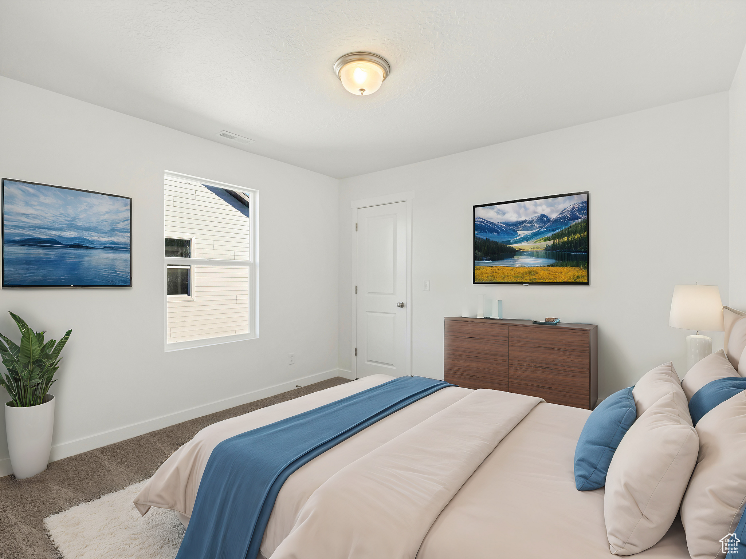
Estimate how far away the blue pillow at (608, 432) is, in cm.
132.1
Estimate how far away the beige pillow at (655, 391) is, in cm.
149.4
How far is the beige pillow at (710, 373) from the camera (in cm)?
152.9
